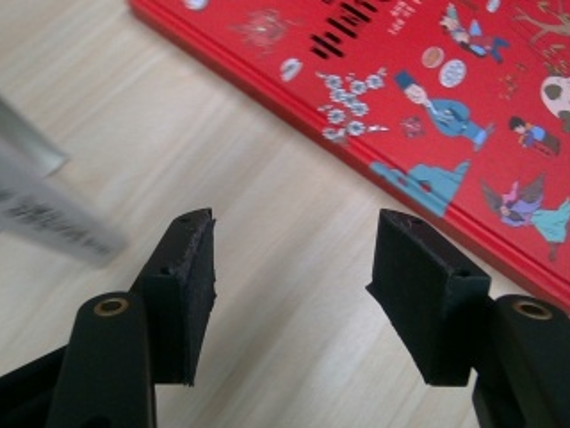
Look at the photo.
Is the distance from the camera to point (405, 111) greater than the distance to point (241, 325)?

Yes

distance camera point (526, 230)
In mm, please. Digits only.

170

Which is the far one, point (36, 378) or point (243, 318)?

point (243, 318)

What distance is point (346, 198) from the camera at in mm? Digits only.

175

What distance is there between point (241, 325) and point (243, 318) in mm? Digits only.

3

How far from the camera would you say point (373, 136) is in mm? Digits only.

174

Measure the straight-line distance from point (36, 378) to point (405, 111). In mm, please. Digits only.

169

